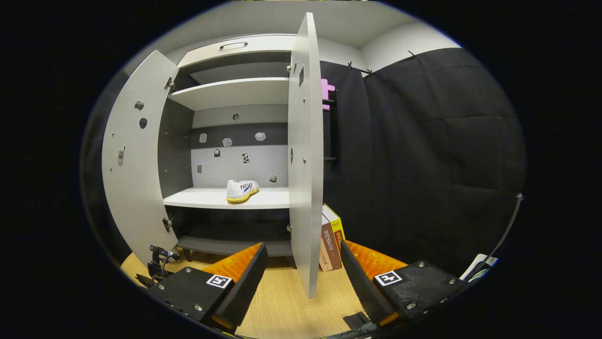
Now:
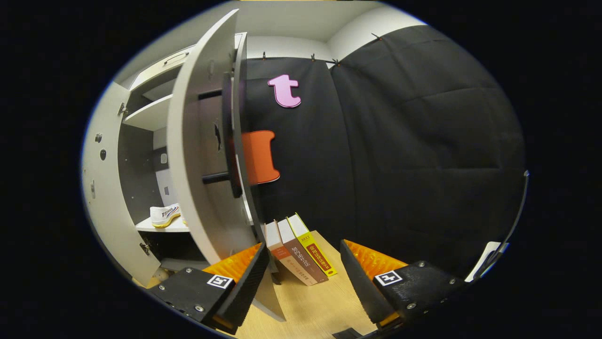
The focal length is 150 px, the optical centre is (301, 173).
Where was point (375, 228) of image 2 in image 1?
[382, 230]
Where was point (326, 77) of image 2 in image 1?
[360, 86]
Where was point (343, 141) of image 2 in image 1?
[368, 147]
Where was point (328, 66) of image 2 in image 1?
[362, 75]
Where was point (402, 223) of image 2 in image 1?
[408, 228]
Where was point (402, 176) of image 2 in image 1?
[415, 186]
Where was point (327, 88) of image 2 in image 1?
[360, 97]
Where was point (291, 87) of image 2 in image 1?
[329, 92]
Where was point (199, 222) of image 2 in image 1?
[322, 188]
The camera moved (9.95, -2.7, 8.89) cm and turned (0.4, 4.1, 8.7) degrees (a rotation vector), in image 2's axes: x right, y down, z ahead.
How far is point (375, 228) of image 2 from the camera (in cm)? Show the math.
Match in image 1: (382, 230)
Lens distortion: too large to triangulate
Depth ≈ 85.3 cm
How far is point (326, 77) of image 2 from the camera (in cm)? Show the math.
Match in image 1: (360, 86)
Lens distortion: too large to triangulate
Depth ≈ 93.9 cm
